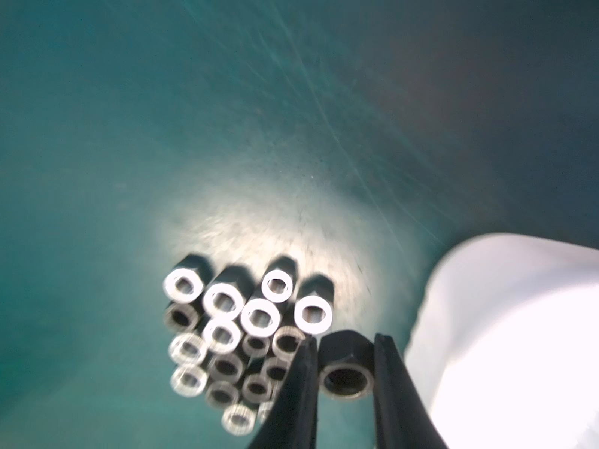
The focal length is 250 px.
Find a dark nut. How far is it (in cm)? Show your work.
Location: (347, 348)
Endpoints: (319, 365), (373, 365)
Span in pixels = 373 - 319 = 54 px
Physical span ~ 1.8 cm
Distance = focal length * physical span / span in pixels = 250 * 1.8 / 54 = 8.3 cm
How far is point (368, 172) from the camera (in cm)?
14.4
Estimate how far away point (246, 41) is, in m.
0.13
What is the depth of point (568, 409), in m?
0.18
